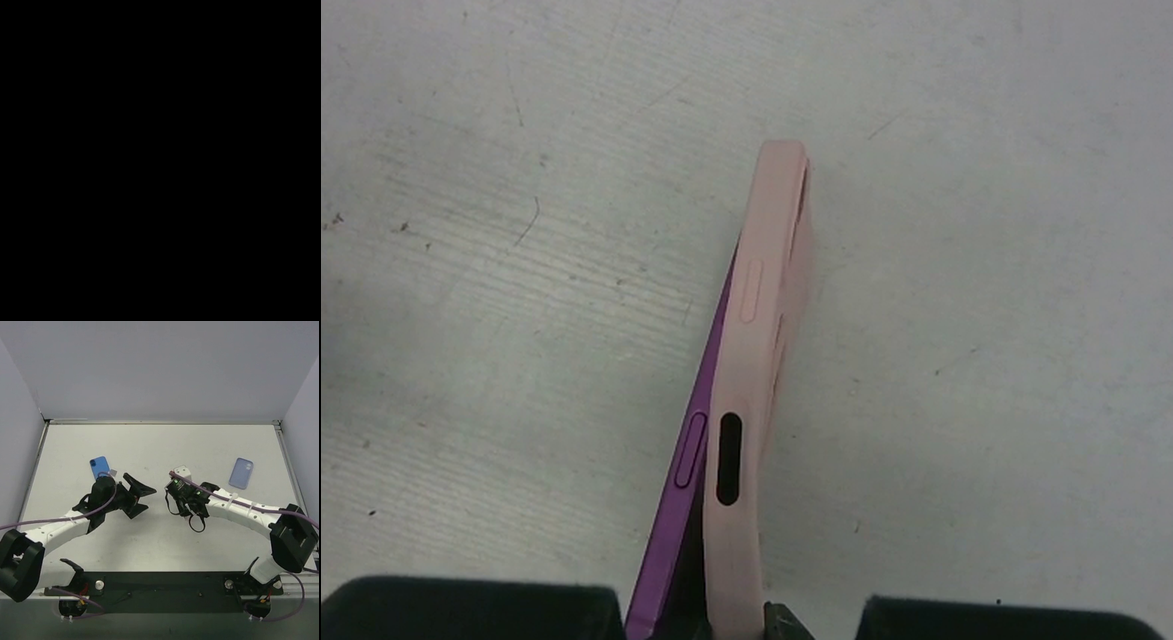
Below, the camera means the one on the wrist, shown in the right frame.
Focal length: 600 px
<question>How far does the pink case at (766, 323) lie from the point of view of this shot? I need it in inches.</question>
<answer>Around 4.5 in.</answer>
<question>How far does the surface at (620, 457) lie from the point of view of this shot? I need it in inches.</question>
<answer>Around 8.4 in.</answer>
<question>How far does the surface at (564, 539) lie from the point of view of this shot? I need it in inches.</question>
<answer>Around 8.3 in.</answer>
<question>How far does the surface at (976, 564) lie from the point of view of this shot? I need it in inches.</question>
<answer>Around 9.3 in.</answer>
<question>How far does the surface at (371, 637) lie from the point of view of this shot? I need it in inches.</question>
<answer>Around 1.5 in.</answer>
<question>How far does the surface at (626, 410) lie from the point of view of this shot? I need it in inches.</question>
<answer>Around 8.3 in.</answer>
